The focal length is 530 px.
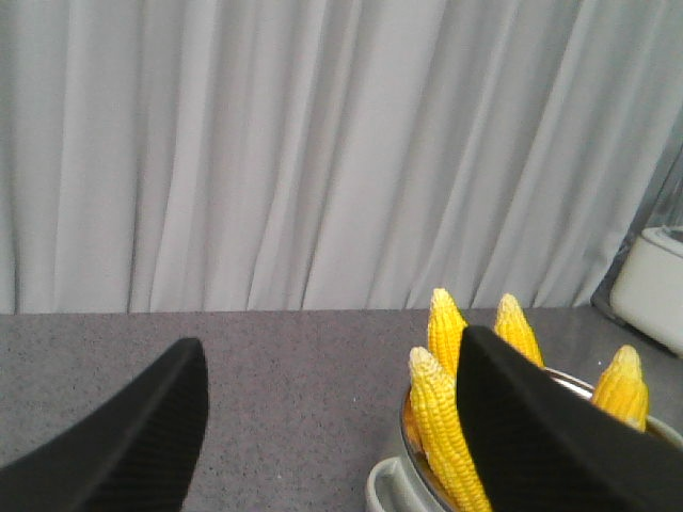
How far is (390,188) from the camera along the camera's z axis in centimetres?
75.7

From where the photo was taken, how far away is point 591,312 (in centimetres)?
99.1

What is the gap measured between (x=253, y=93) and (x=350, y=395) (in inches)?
15.36

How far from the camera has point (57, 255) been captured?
0.650 m

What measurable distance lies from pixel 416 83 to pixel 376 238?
22.7cm

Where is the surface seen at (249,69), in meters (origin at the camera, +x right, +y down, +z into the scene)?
(-0.100, -0.202, 0.655)

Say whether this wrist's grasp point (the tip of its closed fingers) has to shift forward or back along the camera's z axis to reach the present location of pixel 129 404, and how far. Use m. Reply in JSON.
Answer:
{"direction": "back", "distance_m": 0.034}

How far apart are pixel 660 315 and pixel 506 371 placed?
3.098 feet

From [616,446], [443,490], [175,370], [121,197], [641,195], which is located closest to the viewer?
[616,446]

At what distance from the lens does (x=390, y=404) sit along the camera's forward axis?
24.87 inches

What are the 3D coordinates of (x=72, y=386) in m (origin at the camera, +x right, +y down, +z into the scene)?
(-0.273, 0.162, 0.567)

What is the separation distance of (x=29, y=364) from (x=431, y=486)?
0.461 m

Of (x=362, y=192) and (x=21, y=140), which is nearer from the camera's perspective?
(x=21, y=140)

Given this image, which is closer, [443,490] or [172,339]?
[443,490]

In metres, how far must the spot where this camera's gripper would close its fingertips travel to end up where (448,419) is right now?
0.267

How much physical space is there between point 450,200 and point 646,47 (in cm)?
37.1

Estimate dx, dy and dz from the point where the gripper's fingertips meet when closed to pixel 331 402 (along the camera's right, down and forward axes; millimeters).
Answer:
(1, 166, 496)

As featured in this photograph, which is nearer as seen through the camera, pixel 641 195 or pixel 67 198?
pixel 67 198

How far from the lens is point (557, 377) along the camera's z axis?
1.678 ft

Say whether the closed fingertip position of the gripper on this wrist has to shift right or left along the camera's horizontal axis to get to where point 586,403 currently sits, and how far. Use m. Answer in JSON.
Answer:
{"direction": "right", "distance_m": 0.041}

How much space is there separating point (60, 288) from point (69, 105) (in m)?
0.236

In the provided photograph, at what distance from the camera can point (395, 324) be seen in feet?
2.668

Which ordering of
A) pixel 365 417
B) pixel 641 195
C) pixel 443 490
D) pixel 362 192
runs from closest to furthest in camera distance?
pixel 443 490 < pixel 365 417 < pixel 362 192 < pixel 641 195

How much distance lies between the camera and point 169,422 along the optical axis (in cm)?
9.4

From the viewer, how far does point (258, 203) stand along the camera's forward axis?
717 mm

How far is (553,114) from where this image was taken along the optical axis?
797 millimetres

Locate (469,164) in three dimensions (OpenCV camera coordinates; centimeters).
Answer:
(20.4, -10.2, 78.1)
